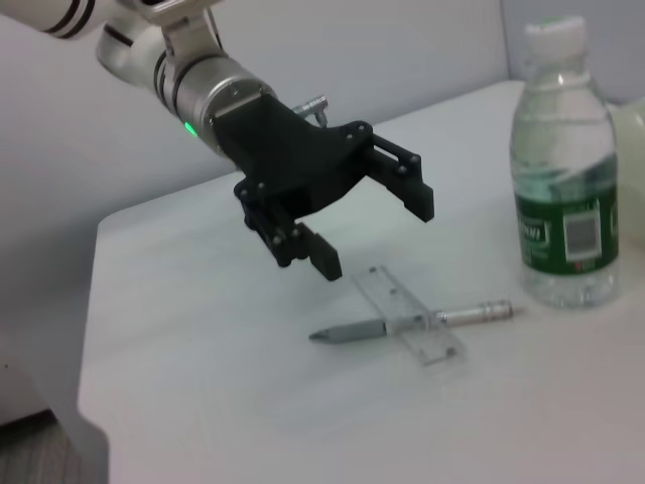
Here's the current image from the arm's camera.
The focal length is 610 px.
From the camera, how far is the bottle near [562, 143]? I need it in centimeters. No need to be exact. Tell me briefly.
The camera sees the bottle near [562, 143] at a depth of 35 cm.

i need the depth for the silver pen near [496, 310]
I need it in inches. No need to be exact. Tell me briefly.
From the viewpoint of this photo, the silver pen near [496, 310] is 16 in away.

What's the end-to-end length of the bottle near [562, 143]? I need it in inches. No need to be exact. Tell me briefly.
The longest visible dimension of the bottle near [562, 143] is 7 in.

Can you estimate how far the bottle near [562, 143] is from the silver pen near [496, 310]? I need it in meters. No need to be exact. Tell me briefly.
The Euclidean distance from the silver pen near [496, 310] to the bottle near [562, 143] measures 0.12 m.

